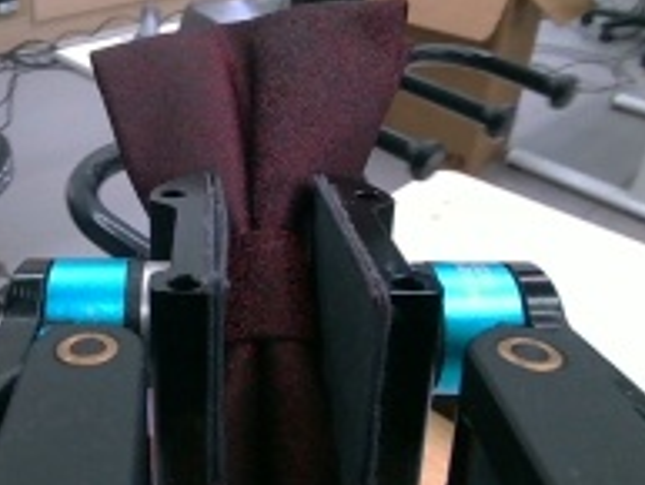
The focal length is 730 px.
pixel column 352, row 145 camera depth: 0.128 m
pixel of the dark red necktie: column 272, row 118
